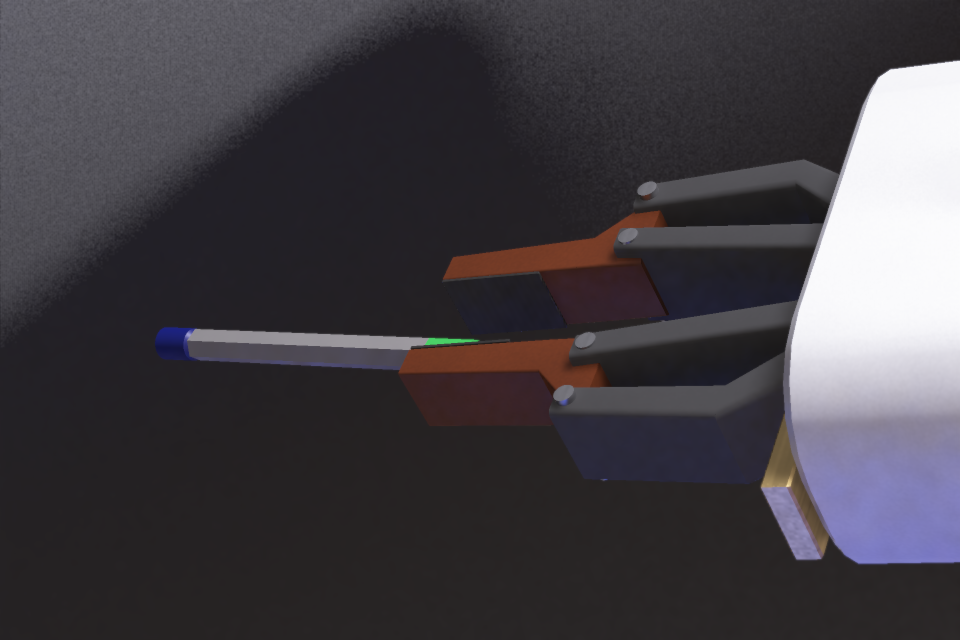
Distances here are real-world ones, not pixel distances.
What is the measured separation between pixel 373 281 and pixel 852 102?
217mm

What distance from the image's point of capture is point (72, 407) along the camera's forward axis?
0.606 metres

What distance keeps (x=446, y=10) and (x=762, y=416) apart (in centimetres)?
20.5

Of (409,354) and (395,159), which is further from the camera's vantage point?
(395,159)

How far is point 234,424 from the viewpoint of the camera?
2.167ft

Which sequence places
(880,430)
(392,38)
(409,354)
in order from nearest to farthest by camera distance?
(880,430) → (409,354) → (392,38)

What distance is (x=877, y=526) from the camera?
426mm

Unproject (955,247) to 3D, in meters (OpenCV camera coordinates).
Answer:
(0.087, -0.013, 0.421)

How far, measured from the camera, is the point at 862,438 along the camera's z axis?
41.4 centimetres

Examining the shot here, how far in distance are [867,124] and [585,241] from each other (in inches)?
2.93

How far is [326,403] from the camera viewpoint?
0.686 m

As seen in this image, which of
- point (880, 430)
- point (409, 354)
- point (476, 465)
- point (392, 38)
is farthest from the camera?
point (476, 465)

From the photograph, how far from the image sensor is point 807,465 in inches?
16.60

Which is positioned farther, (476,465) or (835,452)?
(476,465)

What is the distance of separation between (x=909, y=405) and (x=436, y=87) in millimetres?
252

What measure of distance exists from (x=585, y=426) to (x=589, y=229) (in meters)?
0.271

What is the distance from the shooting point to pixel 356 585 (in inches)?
30.03

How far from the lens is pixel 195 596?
700mm

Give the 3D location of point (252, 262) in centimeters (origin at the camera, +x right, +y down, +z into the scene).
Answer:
(-6.1, -1.5, 62.1)

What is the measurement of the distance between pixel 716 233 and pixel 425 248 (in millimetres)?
201

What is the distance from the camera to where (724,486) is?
3.001 feet

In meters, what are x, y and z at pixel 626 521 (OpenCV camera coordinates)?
(0.055, 0.076, 0.873)
